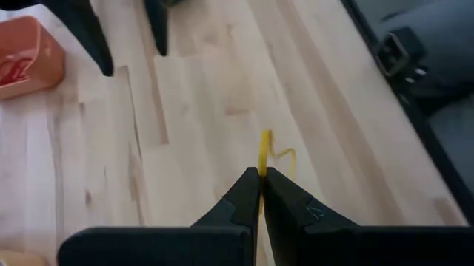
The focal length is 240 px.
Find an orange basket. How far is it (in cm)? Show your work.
Location: (40, 50)
Opposite edges: (32, 17), (32, 91)
Apparent size = 91 - 17 = 74 px
Actual size ≈ 11.5 cm
Distance from the camera = focal length * actual size / apparent size = 240 * 11.5 / 74 = 37.3 cm
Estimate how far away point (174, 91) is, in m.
0.366
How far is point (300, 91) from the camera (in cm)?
34.4
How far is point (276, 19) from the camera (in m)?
0.387
